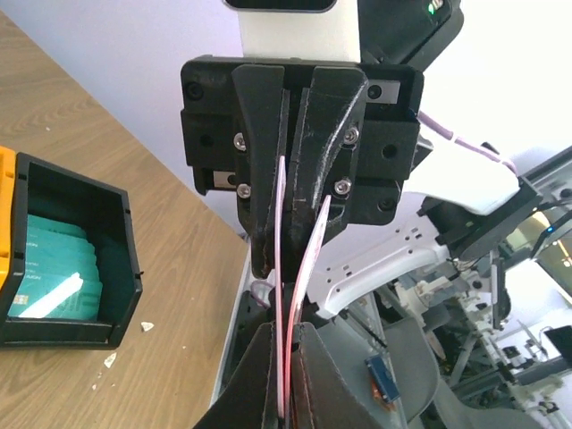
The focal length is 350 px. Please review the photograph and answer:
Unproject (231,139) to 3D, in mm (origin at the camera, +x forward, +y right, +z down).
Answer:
(152, -23, -34)

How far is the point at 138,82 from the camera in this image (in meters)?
0.659

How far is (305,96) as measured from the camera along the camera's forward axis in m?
0.114

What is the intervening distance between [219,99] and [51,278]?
31.3cm

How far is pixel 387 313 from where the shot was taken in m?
1.416

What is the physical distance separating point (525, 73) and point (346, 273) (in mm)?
511

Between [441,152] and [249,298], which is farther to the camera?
[249,298]

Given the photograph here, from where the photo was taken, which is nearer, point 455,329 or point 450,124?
point 450,124

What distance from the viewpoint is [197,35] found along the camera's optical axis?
0.619 meters

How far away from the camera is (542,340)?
345.9 cm

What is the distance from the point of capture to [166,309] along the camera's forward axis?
1.581 ft

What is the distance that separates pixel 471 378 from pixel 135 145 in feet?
11.781

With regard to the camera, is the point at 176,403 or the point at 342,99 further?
the point at 176,403

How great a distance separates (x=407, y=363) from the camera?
1017 millimetres

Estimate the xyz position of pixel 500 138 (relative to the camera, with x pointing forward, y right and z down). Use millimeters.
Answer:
(696, 433, -161)

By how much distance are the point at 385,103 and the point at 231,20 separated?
0.561 meters

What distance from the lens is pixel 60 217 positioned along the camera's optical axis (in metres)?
0.412

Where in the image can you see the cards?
(278, 241)

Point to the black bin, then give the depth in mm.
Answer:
[126, 269], 376 mm
